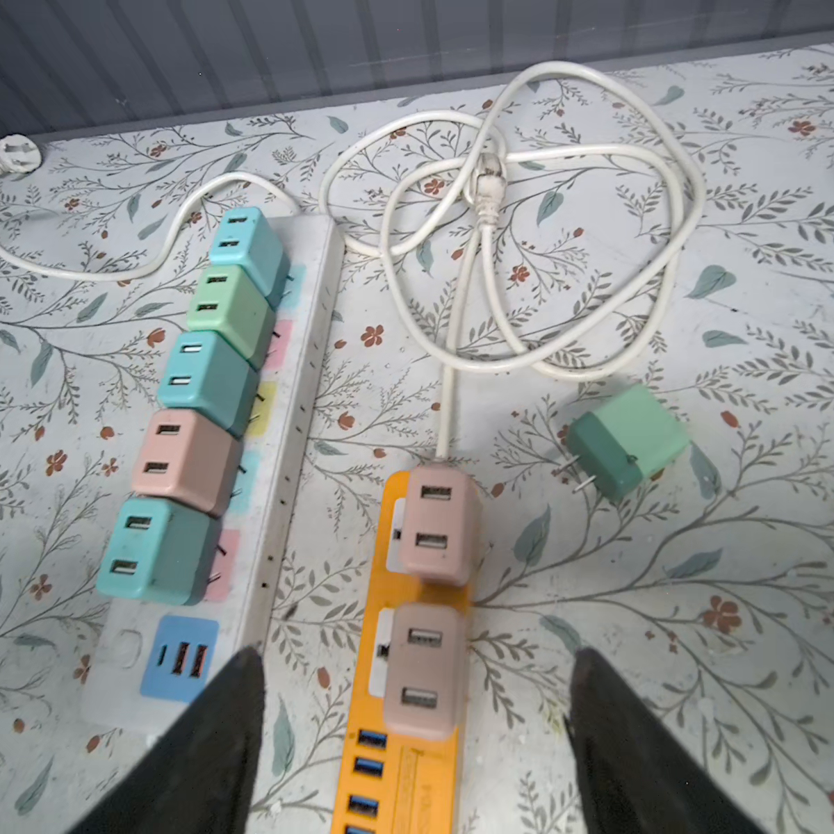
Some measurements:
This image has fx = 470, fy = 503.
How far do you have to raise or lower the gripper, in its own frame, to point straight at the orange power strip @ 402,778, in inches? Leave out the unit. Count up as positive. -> -5.0
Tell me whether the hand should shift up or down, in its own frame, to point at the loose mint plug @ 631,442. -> down
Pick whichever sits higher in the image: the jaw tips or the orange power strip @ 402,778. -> The jaw tips
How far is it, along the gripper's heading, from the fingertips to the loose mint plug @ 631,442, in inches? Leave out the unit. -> 5.6
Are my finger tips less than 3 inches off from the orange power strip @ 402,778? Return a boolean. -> False
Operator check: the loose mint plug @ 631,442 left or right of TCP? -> right
